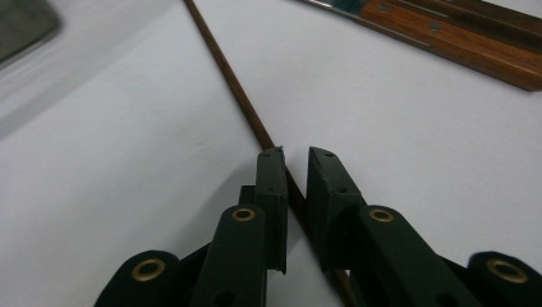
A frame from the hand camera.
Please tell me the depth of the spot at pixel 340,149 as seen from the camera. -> Approximately 12.5 centimeters.
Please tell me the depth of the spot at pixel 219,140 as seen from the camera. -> Approximately 12.3 centimeters.
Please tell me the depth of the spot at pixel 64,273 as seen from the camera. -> Approximately 10.2 centimeters.
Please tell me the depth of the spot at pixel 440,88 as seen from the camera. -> Approximately 14.0 centimeters.
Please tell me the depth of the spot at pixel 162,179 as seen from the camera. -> Approximately 11.6 centimeters.
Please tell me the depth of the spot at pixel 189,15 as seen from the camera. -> Approximately 14.7 centimeters.
